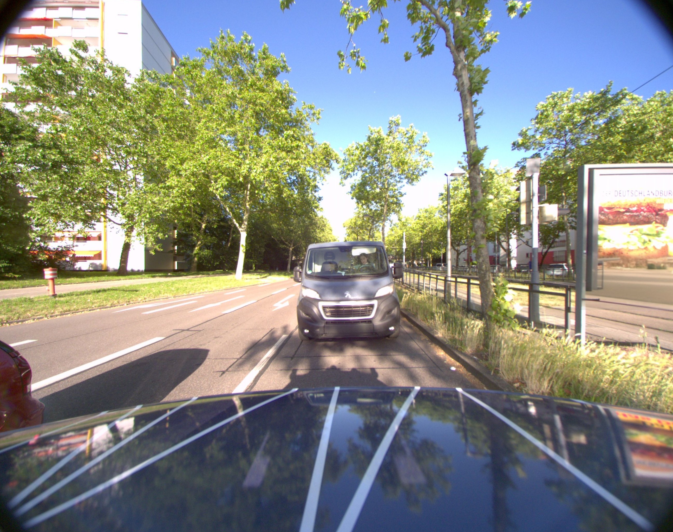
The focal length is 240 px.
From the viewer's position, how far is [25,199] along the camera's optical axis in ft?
47.6

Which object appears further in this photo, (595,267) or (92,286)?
(92,286)

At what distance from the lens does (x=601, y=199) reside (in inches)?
122

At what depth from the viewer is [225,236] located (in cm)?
3860

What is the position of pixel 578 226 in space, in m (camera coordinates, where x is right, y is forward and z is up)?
(3.41, 3.34, 0.55)

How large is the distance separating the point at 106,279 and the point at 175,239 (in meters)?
21.1

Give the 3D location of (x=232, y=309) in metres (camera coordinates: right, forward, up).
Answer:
(-4.37, 9.82, -1.82)

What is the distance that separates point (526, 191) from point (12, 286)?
23.1 m

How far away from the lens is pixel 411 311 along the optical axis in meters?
7.05

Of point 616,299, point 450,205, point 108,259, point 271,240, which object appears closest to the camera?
point 616,299

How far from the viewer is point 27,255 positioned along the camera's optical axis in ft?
47.3

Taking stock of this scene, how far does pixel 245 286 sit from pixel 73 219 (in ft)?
35.2

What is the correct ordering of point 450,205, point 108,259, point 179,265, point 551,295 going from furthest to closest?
point 179,265
point 108,259
point 450,205
point 551,295

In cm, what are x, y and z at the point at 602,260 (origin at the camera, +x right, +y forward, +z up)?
(348, 310, 8)

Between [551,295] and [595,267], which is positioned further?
[551,295]

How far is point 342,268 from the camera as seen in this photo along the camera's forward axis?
633cm

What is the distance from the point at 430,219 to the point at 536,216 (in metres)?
37.4

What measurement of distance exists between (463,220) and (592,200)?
97.0 ft

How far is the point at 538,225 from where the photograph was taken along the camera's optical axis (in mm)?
5455

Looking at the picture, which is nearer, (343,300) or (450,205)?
(343,300)

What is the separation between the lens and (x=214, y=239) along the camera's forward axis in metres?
38.2

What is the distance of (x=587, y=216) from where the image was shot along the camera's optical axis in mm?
3195

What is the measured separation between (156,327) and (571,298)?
32.2 ft
